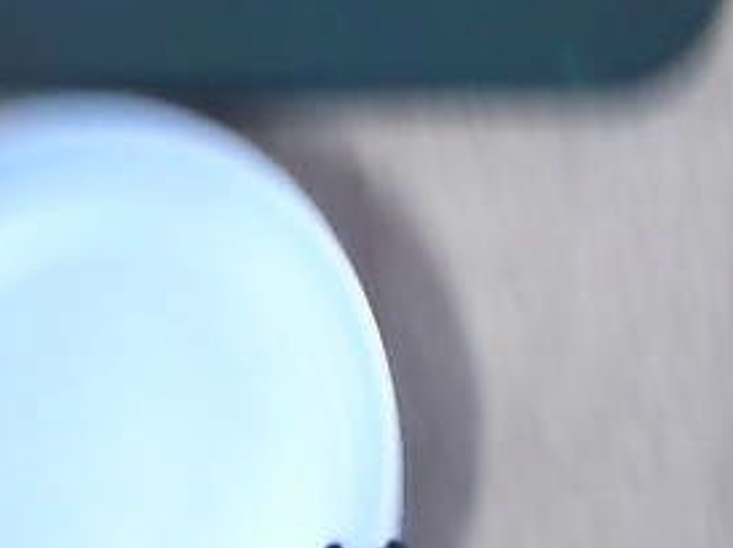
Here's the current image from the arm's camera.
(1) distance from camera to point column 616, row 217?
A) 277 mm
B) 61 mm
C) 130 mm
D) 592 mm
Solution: A) 277 mm
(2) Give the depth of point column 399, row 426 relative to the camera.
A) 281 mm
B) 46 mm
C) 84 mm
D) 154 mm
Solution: A) 281 mm
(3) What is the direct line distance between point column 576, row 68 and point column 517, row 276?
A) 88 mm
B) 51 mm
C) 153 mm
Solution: B) 51 mm
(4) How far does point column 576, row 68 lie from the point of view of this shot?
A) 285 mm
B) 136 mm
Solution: A) 285 mm
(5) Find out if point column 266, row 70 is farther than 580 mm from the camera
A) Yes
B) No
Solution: B) No
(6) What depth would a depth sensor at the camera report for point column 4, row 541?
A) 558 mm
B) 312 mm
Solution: B) 312 mm
